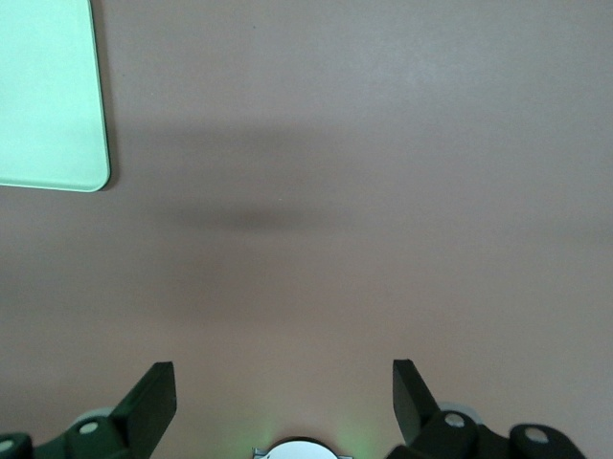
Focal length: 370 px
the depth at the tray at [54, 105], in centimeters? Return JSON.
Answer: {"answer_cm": 48.4}
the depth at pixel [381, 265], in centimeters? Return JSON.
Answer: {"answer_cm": 53.8}
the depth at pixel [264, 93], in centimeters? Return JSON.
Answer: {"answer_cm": 46.6}
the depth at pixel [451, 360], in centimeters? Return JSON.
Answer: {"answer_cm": 58.8}
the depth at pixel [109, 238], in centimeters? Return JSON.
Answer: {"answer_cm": 55.1}
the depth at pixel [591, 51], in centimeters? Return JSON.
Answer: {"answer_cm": 42.7}
